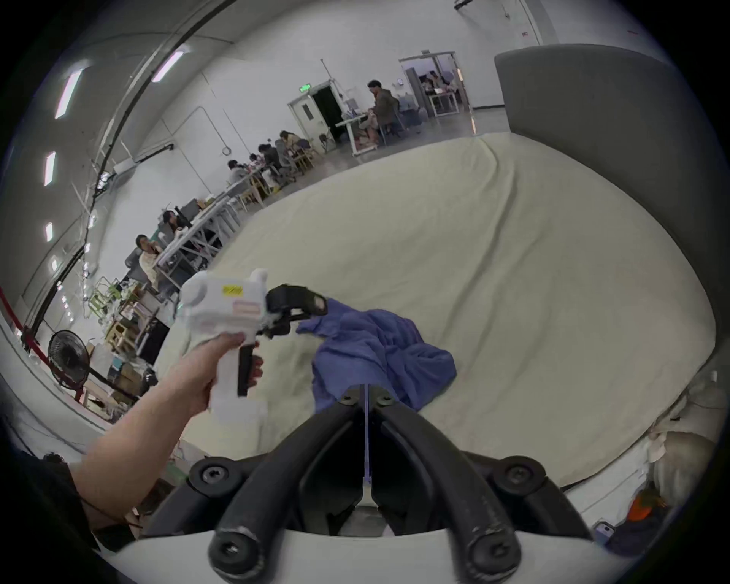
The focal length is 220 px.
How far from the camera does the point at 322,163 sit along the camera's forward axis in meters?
4.67

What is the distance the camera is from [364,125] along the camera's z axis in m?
3.31

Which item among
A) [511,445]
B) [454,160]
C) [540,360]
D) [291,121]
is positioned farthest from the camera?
[291,121]

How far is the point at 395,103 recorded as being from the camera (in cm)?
301.2

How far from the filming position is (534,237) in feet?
1.16

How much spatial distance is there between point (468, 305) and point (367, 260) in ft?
0.85

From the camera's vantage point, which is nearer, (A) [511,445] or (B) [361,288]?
(A) [511,445]

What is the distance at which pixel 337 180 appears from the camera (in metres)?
1.11

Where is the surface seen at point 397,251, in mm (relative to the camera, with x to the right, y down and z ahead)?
(76, -95, 490)

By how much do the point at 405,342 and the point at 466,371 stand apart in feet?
0.32

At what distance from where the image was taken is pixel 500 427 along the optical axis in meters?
0.20

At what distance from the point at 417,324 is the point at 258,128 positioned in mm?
7918

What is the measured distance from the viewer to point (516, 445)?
0.18 m

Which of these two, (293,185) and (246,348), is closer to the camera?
(246,348)

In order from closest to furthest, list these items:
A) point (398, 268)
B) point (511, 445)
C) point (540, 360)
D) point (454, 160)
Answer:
point (511, 445)
point (540, 360)
point (398, 268)
point (454, 160)

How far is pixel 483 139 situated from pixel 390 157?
54.5 centimetres

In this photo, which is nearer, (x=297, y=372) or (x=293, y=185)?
(x=297, y=372)

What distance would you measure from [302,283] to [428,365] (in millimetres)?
397

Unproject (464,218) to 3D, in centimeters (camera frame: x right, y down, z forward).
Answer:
(24.6, -18.1, 47.6)

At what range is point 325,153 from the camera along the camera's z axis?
18.461 ft

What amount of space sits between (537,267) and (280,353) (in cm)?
53.5

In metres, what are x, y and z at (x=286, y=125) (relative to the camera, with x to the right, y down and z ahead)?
(-2.430, -5.180, 5.134)

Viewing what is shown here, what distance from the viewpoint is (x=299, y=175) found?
444.7cm
